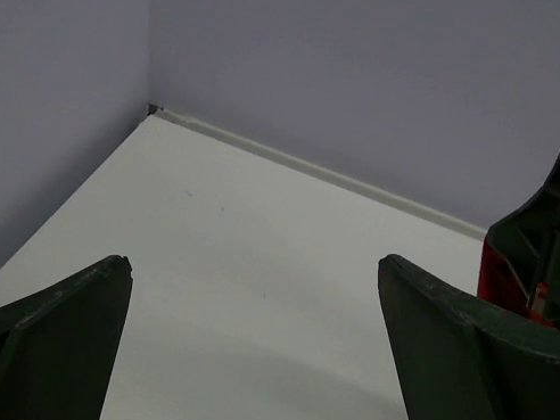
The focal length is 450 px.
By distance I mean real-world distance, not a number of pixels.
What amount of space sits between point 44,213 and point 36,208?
0.076 ft

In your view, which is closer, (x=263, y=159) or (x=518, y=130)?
(x=518, y=130)

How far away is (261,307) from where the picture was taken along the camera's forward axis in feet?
1.693

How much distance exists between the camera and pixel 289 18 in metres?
0.586

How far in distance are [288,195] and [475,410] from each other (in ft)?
1.900

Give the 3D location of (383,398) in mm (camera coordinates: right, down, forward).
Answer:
(110, 201, 471)

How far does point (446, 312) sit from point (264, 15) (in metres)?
0.575

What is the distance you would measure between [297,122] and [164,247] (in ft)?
0.951

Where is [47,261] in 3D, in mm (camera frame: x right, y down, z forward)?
(-264, 58, 497)

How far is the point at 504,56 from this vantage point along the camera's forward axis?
0.539 metres

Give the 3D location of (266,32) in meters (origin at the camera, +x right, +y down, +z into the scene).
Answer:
(-0.018, -0.242, 0.609)

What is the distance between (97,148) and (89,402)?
587mm

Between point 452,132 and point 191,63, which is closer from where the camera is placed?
point 452,132

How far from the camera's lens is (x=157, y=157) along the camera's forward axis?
65.2 centimetres

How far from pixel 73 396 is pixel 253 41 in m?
0.589

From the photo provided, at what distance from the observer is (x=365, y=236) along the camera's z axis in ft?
2.075

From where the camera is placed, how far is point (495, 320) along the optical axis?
8.9cm

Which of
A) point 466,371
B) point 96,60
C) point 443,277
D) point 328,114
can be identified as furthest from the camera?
point 328,114

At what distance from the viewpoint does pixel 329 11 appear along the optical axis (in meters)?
0.566

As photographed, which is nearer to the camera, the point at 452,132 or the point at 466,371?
the point at 466,371

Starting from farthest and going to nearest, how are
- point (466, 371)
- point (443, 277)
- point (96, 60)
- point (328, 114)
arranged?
point (328, 114)
point (443, 277)
point (96, 60)
point (466, 371)

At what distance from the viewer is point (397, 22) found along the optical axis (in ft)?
1.801

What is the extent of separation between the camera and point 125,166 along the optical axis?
62.7 centimetres
